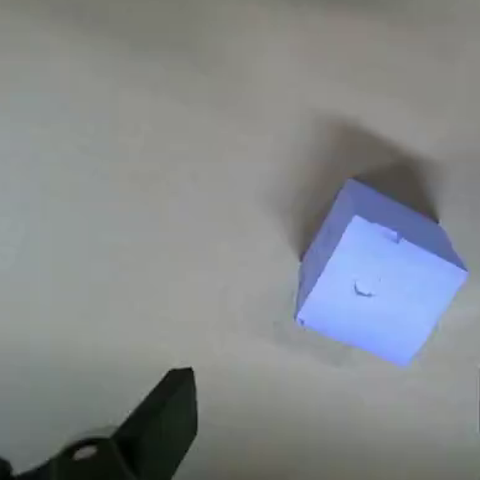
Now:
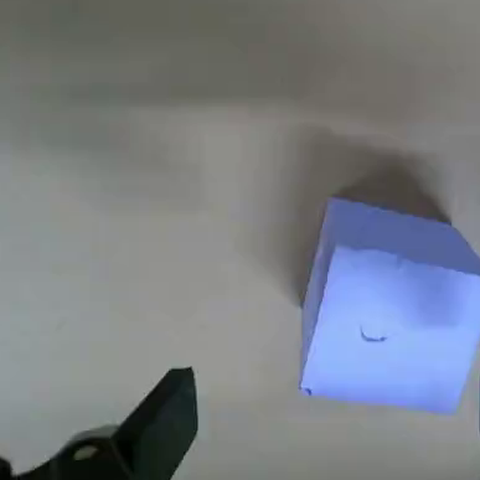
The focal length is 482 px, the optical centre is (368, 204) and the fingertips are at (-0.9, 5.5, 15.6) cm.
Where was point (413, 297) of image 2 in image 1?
[401, 268]
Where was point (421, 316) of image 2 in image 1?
[404, 284]
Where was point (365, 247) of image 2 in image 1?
[373, 221]
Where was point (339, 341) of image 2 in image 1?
[337, 290]
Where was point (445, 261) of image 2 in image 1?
[430, 248]
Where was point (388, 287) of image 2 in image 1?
[384, 256]
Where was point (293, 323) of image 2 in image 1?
[293, 272]
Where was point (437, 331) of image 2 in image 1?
[412, 299]
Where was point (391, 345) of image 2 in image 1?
[377, 301]
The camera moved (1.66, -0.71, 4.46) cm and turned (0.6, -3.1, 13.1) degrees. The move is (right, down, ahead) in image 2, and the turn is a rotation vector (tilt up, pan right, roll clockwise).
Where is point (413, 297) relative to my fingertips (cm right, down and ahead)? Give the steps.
In image 1: (401, 268)
Lens distortion: small
Without the rotation = (401, 268) rotated by (-0.6, 3.1, -13.1) degrees = (442, 261)
Parallax in y = 261 - 297 = -36 px
Pixels from centre = 261 - 204 = 57 px
Depth = (focal length * move down - pixels from centre * move ahead) / parallax = (482 * (-0.71) - 57 * 4.46) / (-36) = (-342.22 - 254.22) / (-36) = -596.44 / (-36) = 16.6 cm
Right of the camera = (x - centre x) * depth / focal length = (413 - 368) * 16.6 / 482 = 1.5 cm
Down from the camera = (y - centre y) * depth / focal length = (297 - 204) * 16.6 / 482 = 3.2 cm
Offset = (right, down, depth) - fingertips = (1.5, 3.2, 16.6) - (-0.9, 5.5, 15.6) = (2.4, -2.3, 1.0) cm
Between the fingers? no
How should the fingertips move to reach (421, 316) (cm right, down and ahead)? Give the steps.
In image 1: (404, 284)
Lens distortion: small
Without the rotation = (404, 284) rotated by (-0.6, 3.1, -13.1) degrees = (448, 276)
Parallax in y = 276 - 316 = -40 px
Pixels from centre = 276 - 204 = 72 px
Depth = (focal length * move down - pixels from centre * move ahead) / parallax = (482 * (-0.71) - 72 * 4.46) / (-40) = (-342.22 - 321.12) / (-40) = -663.34 / (-40) = 16.6 cm
Right of the camera = (x - centre x) * depth / focal length = (421 - 368) * 16.6 / 482 = 1.8 cm
Down from the camera = (y - centre y) * depth / focal length = (316 - 204) * 16.6 / 482 = 3.9 cm
Offset = (right, down, depth) - fingertips = (1.8, 3.9, 16.6) - (-0.9, 5.5, 15.6) = (2.7, -1.6, 1.0) cm
Between the fingers? maybe
